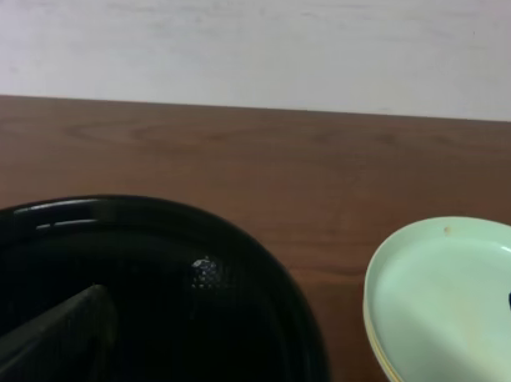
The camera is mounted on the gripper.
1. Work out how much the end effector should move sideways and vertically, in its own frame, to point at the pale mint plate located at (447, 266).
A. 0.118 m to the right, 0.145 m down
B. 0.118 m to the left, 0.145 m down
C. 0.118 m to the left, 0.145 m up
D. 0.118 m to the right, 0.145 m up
A
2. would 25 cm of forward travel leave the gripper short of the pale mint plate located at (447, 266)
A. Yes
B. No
B
